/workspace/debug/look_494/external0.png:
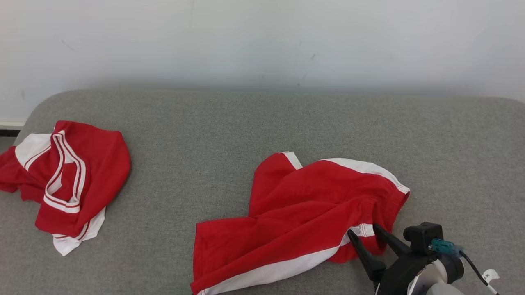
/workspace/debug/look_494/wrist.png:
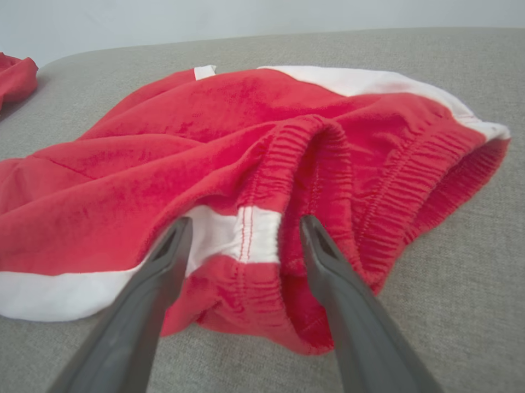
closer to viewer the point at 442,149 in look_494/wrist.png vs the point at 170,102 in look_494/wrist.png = the point at 442,149 in look_494/wrist.png
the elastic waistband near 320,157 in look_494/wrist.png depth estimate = 11.8 centimeters
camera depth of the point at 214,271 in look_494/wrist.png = 10.7 centimeters
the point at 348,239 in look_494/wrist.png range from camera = 10.5 centimeters
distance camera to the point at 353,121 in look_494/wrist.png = 13.6 centimeters
